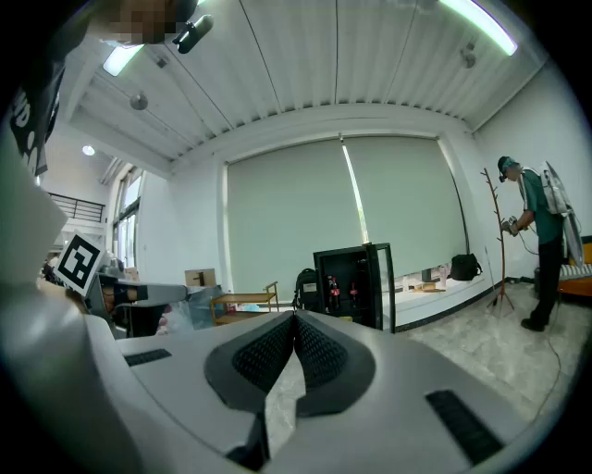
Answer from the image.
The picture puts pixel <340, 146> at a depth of 1.73 m.
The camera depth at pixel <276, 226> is 1.74 m.
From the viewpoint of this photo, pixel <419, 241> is 1.46 m away.
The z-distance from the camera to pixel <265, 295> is 1.35 m.
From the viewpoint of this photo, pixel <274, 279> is 1.68 m away.
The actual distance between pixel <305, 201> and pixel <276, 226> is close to 0.49 m.
